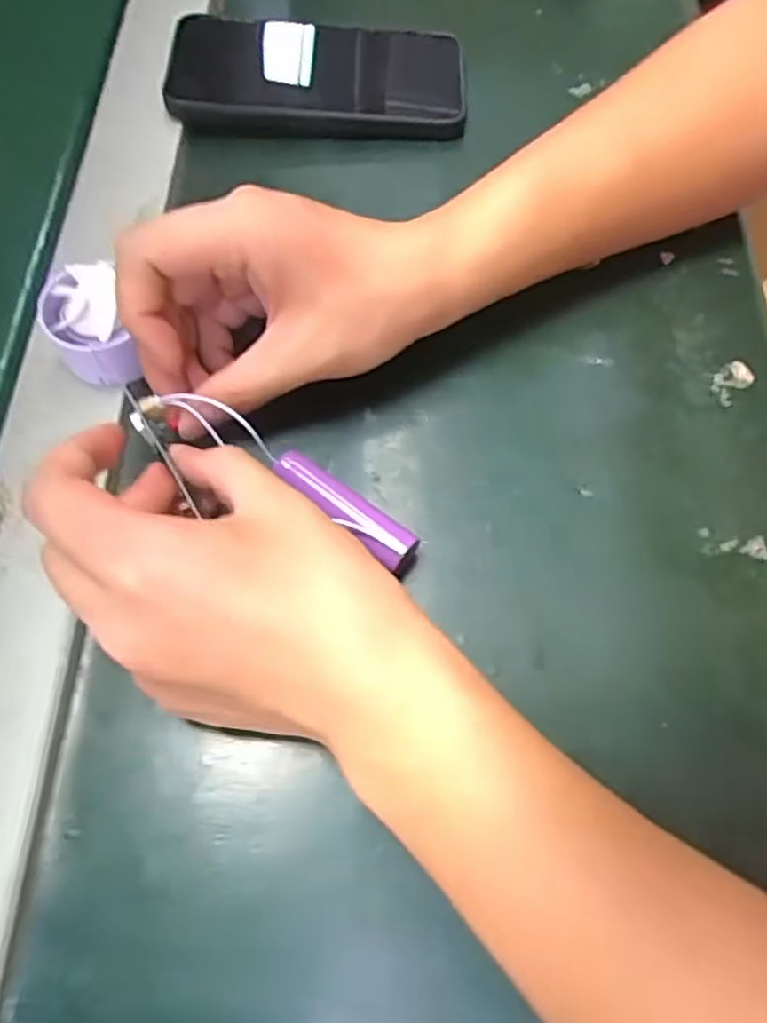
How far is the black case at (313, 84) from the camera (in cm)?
37.8
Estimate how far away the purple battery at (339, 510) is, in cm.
27.6
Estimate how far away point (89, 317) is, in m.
0.273
